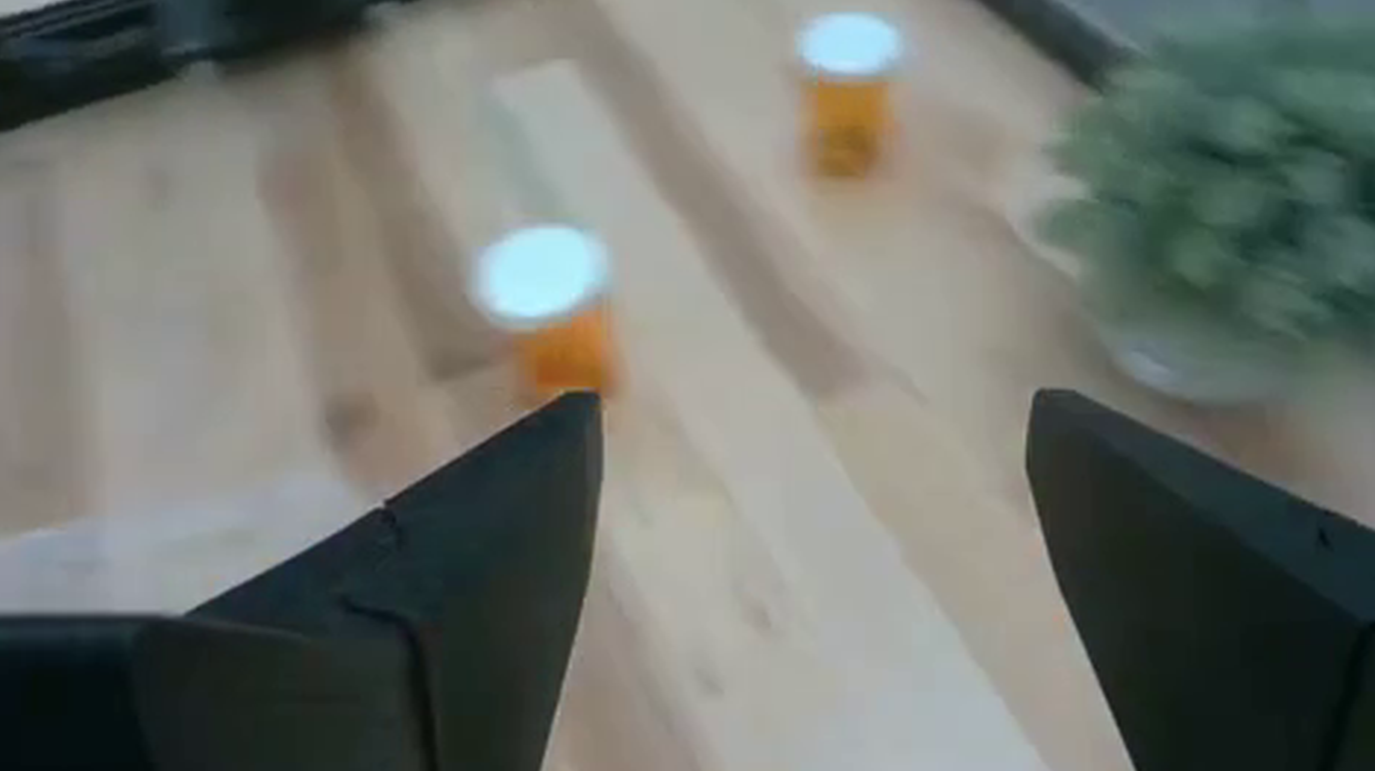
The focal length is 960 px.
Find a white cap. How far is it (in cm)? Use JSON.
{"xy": [537, 277], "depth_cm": 34.3}
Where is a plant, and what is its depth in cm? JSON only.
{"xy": [1300, 165], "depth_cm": 27.5}
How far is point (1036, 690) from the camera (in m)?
0.303
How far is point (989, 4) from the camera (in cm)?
54.6
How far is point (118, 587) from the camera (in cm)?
34.3
